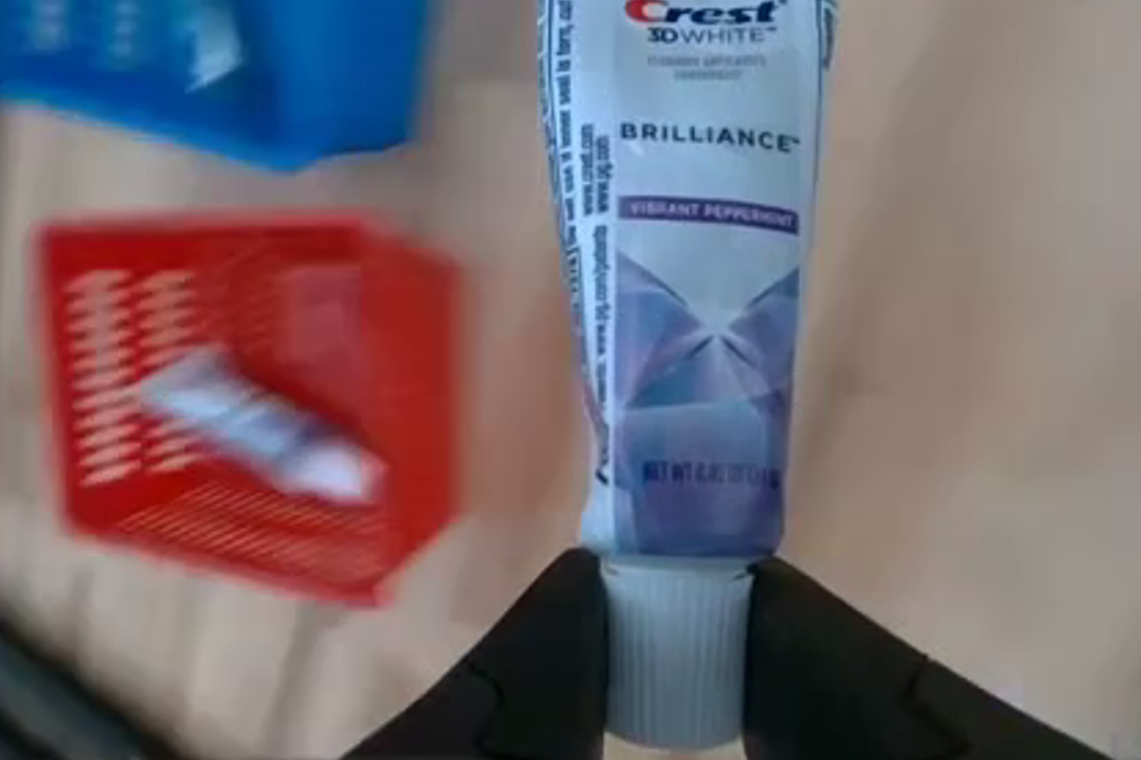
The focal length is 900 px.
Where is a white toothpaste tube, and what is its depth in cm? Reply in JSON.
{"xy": [241, 419], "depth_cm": 31.7}
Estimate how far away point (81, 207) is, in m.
0.37
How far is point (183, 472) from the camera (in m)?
0.33
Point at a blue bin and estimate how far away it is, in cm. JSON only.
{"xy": [235, 45], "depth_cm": 30.5}
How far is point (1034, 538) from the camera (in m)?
0.23
